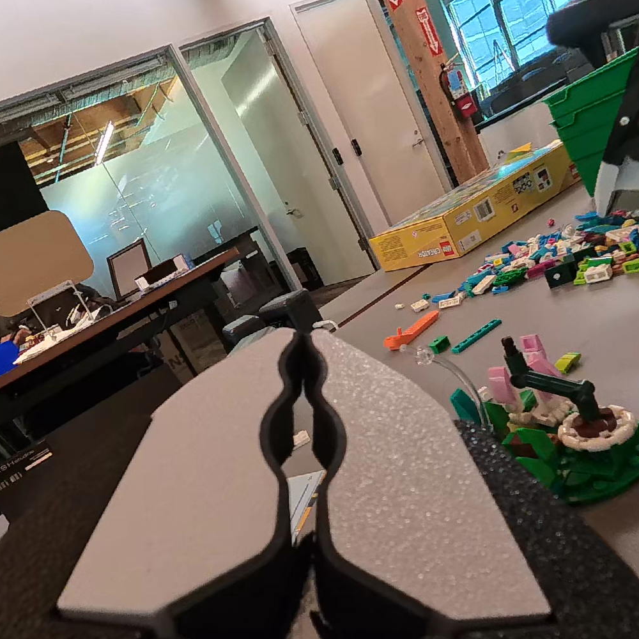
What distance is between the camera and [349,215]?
5.115 metres

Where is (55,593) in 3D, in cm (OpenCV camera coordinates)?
(-3.4, 3.5, 6.0)

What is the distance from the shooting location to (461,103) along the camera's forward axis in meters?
3.829

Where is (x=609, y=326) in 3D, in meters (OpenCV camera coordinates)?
(0.179, 0.008, 0.329)

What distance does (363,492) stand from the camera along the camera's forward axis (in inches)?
3.08

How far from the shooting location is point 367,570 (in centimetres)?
6.5

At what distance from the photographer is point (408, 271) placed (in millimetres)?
795

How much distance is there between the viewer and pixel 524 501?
0.254 ft

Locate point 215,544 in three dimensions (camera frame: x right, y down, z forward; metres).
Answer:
(-0.015, 0.032, 0.068)

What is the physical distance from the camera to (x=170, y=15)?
4.236 meters

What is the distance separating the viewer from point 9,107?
363.3 centimetres

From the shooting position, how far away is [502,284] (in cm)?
49.2
